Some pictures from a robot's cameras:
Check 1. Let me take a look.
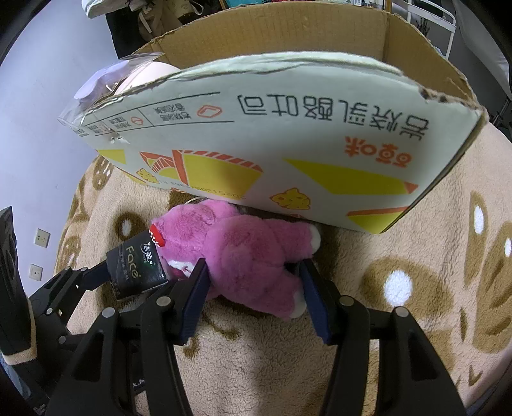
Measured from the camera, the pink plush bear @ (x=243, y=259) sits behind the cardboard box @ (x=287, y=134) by 3.7cm.
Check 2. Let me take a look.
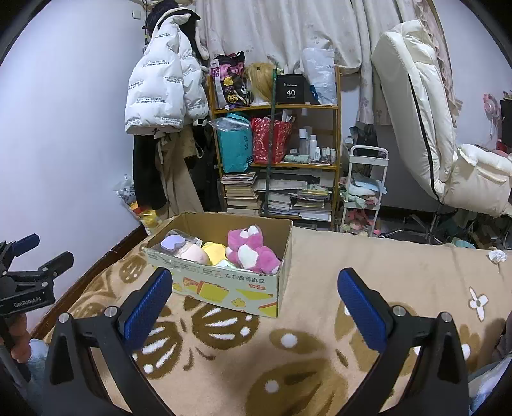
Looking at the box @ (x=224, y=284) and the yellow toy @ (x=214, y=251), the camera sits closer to the box.
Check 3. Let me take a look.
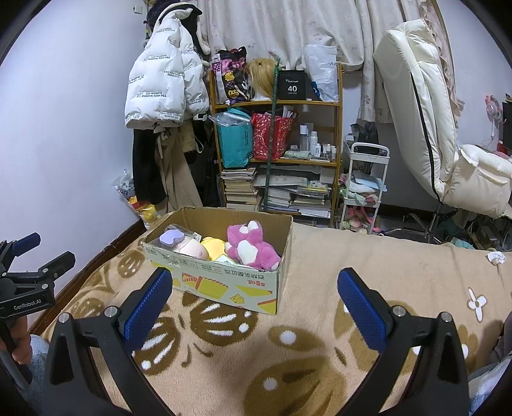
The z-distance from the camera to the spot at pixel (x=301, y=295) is 33.3cm.
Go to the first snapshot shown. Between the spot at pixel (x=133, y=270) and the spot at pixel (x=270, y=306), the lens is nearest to the spot at pixel (x=270, y=306).
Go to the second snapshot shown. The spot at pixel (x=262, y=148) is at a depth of 101.3cm.
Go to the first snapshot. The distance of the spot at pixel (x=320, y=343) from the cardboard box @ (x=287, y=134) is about 12.9cm.
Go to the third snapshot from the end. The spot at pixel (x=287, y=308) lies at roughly 9.9cm from the camera.
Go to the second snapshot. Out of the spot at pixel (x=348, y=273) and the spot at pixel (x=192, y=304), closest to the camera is the spot at pixel (x=348, y=273).
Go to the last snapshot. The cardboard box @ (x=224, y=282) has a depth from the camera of 27.8cm.
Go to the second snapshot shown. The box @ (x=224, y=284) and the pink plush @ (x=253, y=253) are 6.8cm apart.
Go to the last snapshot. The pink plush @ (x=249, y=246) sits 30.8cm from the camera.
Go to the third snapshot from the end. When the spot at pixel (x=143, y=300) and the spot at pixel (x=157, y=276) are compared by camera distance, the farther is the spot at pixel (x=143, y=300).
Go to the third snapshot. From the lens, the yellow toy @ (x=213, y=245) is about 38.9cm away.
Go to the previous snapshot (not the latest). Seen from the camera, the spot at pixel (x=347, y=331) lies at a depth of 25.7cm.
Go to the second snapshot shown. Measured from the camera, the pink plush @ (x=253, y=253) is 30.7cm away.
